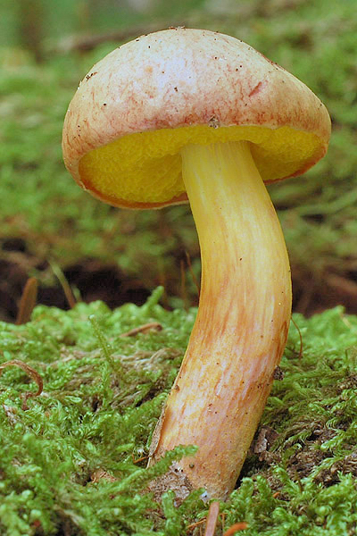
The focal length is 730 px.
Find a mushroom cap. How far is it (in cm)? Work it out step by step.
Pixel: (186, 111)
Edges: (65, 129), (319, 100)
Apparent size = sqrt((319 - 65)^2 + (129 - 100)^2) = 256 px
Real size ≈ 5.0 cm
Depth = focal length * real size / apparent size = 730 * 5.0 / 256 = 14.3 cm
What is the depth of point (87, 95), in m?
0.14
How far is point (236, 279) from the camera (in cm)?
15.1
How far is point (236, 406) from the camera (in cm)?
14.7
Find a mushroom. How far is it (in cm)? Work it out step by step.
Pixel: (223, 174)
Edges: (180, 28), (227, 496)
Apparent size = sqrt((227 - 180)^2 + (496 - 28)^2) = 470 px
Real size ≈ 9.6 cm
Depth = focal length * real size / apparent size = 730 * 9.6 / 470 = 14.9 cm
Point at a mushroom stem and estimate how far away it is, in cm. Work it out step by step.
Pixel: (229, 318)
Edges: (216, 498), (243, 141)
Apparent size = sqrt((243 - 216)^2 + (498 - 141)^2) = 358 px
Real size ≈ 7.4 cm
Depth = focal length * real size / apparent size = 730 * 7.4 / 358 = 15.1 cm
